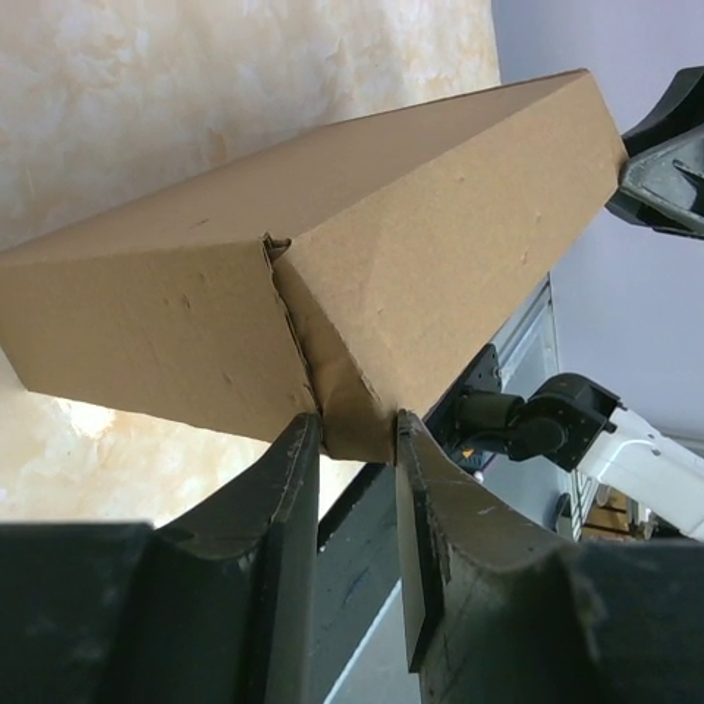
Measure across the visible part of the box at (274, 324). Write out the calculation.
Actual span ≈ 26.2 cm
Edge pixels: (81, 400), (610, 194)
Apparent span = √((610 - 81)² + (400 - 194)²) = 568 px
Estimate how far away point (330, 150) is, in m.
0.262
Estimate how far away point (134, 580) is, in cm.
4.0
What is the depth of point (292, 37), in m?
0.371
